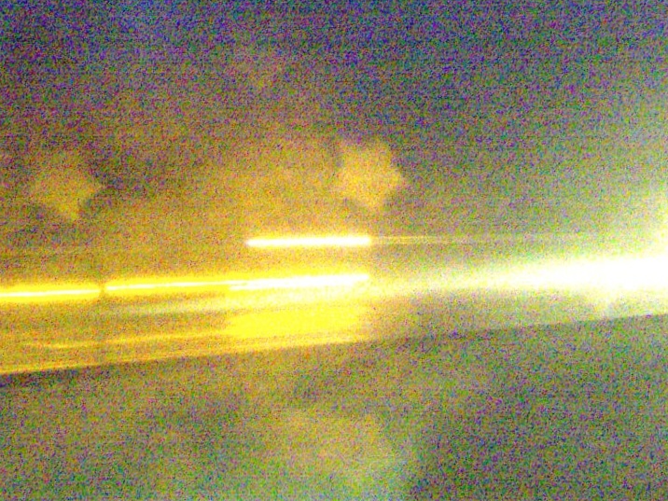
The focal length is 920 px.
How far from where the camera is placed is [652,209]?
50.3 metres

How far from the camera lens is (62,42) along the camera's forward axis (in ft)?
123

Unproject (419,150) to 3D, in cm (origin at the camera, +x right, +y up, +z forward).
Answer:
(418, 475, 4517)

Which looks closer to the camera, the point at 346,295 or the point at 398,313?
the point at 398,313

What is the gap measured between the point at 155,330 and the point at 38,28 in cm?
2587

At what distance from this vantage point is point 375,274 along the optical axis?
17.6 metres

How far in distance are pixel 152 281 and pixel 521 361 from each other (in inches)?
504

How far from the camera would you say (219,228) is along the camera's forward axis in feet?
53.8

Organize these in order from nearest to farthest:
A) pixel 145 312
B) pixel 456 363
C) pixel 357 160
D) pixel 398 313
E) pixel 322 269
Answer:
pixel 456 363, pixel 398 313, pixel 145 312, pixel 322 269, pixel 357 160

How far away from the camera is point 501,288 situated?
62.5 ft

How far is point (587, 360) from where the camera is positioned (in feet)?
12.3

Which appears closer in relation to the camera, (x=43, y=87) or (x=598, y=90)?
(x=43, y=87)

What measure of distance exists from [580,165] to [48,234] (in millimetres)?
40668

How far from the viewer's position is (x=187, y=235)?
16.0 m

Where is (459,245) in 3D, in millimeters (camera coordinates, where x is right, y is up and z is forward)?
(5119, 232, 38001)

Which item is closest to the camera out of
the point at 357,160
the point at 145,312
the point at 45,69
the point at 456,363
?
the point at 456,363

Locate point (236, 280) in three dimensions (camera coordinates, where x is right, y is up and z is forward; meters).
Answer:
(-1.77, -0.52, 16.66)

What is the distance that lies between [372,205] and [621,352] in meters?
36.4

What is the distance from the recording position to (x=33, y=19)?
1474 inches

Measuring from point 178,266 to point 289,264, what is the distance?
2.29 m

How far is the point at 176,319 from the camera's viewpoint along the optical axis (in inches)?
627

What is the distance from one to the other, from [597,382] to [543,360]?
31 centimetres

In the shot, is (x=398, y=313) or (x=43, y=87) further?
(x=43, y=87)
